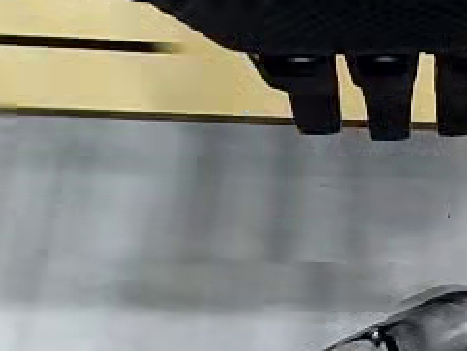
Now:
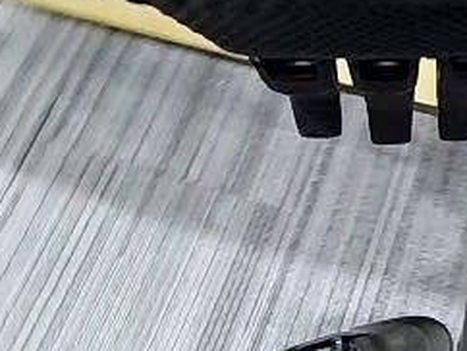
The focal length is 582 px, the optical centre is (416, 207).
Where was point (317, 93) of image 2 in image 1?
on the gripper
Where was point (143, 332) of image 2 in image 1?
out of view
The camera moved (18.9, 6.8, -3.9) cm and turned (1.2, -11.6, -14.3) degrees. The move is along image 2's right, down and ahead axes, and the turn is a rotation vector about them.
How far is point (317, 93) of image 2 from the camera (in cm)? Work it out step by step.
Match in image 1: it moves with the camera, so can't triangulate
Estimated depth ≈ 13.6 cm
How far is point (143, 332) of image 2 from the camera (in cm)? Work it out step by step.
Match in image 1: out of view, so can't triangulate
Estimated depth ≈ 62.5 cm
